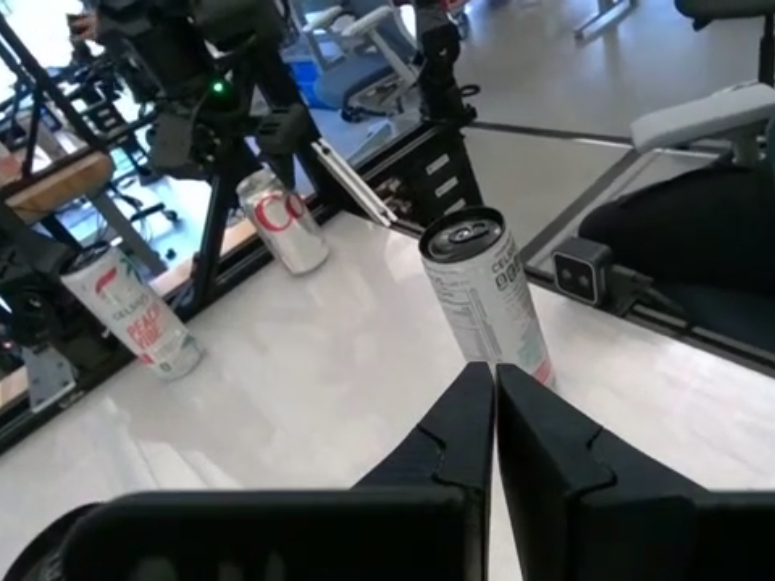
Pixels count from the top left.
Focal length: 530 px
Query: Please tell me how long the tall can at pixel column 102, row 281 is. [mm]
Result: About 163 millimeters
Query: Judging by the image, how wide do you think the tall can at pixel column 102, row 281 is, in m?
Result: About 0.058 meters
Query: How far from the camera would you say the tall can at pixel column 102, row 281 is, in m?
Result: About 0.502 meters
